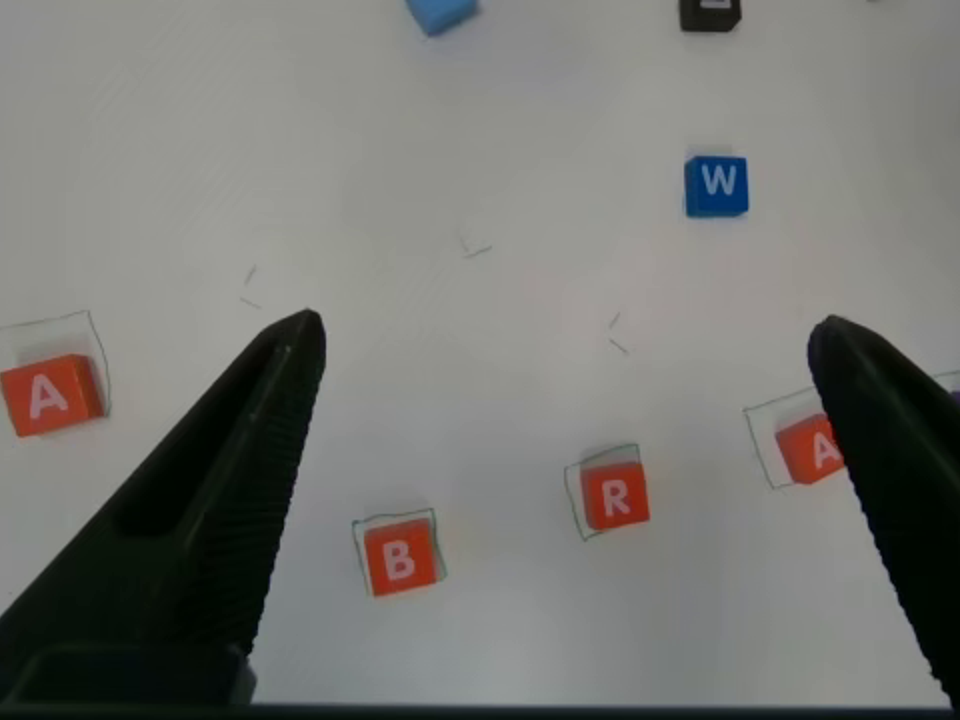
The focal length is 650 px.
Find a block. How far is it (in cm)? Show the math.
Location: (51, 389)
Endpoints: (43, 363), (59, 427)
Apparent size = sqrt((59 - 43)**2 + (427 - 363)**2) = 66 px
Actual size ~ 2.9 cm
Distance = focal length * actual size / apparent size = 650 * 2.9 / 66 = 28.6 cm
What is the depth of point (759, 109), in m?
0.363
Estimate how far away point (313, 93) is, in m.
0.318
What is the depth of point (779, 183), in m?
0.363
